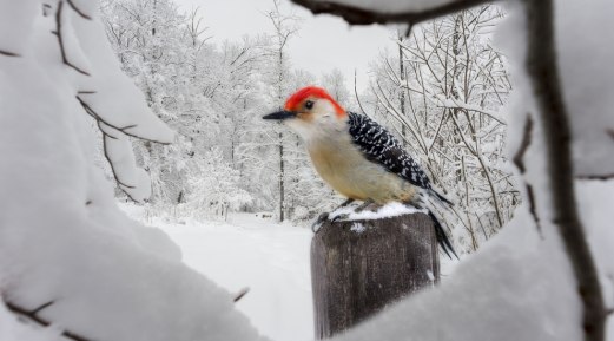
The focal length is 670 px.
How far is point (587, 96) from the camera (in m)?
0.223
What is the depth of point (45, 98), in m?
0.260
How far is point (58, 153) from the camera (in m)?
0.256
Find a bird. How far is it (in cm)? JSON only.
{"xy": [360, 155], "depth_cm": 57.0}
